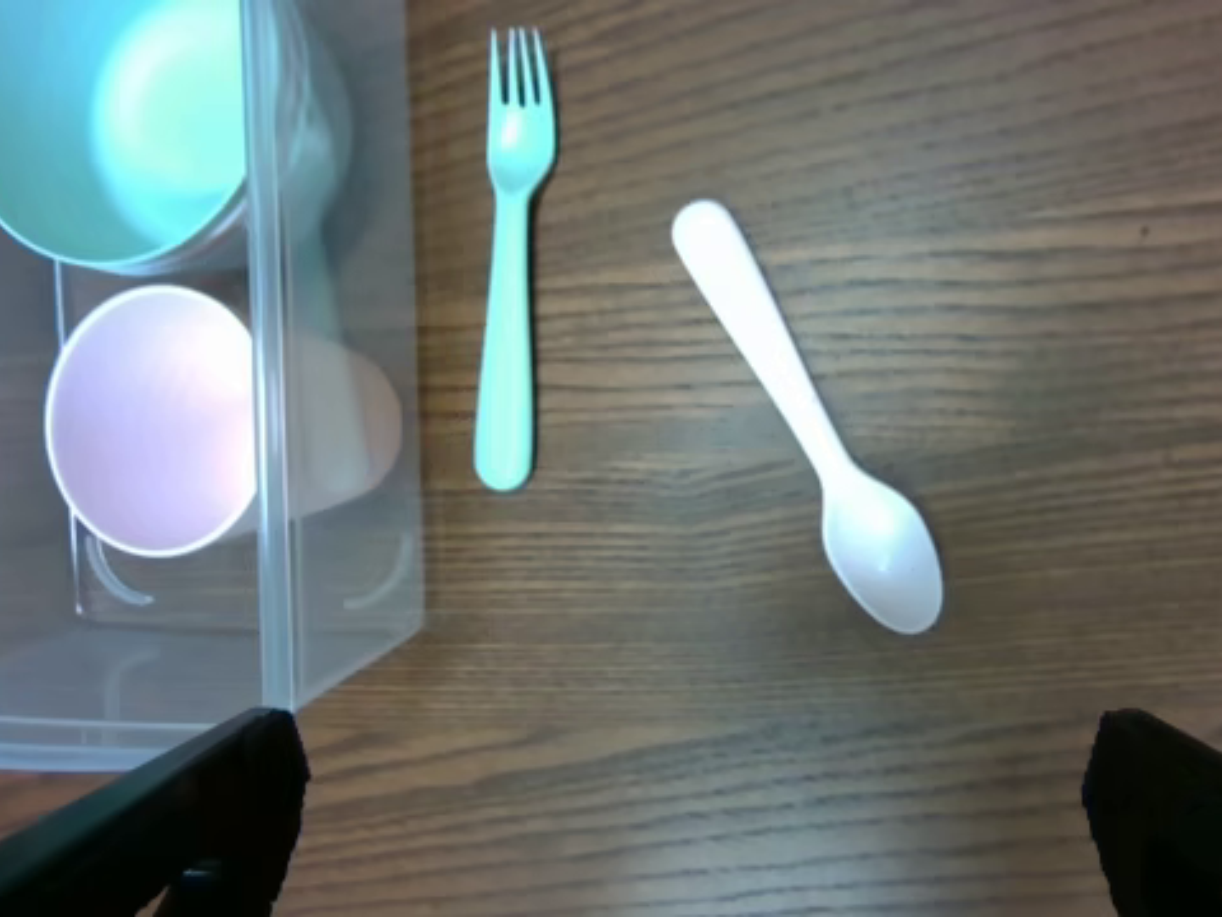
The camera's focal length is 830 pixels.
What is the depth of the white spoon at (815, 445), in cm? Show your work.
True size ≈ 15.8 cm
Edges: (675, 222), (928, 625)
Apparent size = √((928 − 675)² + (625 − 222)²) = 476 px
Distance = focal length × true size ÷ apparent size = 830 × 15.8 ÷ 476 = 27.6 cm
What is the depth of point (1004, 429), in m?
0.27
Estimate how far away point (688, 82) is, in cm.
28.6
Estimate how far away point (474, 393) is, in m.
0.30
